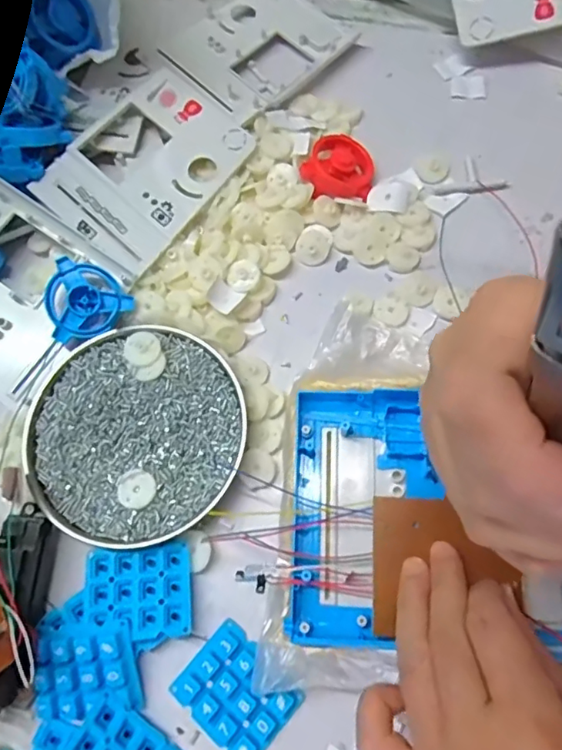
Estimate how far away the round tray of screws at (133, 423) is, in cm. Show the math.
Edges: (128, 326), (128, 550)
Real size ≈ 13.8 cm
Size in pixels = 550 - 326 = 224 px
Focal length ≈ 540 px
Depth = focal length * real size / size in pixels = 540 * 13.8 / 224 = 33.3 cm
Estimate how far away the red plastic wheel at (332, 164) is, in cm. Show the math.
Edges: (299, 170), (375, 170)
Real size ≈ 5.5 cm
Size in pixels = 375 - 299 = 76 px
Depth = focal length * real size / size in pixels = 540 * 5.5 / 76 = 39.1 cm
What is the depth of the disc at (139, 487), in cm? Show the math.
Edges: (137, 468), (137, 510)
Real size ≈ 2.5 cm
Size in pixels = 510 - 468 = 42 px
Depth = focal length * real size / size in pixels = 540 * 2.5 / 42 = 32.1 cm
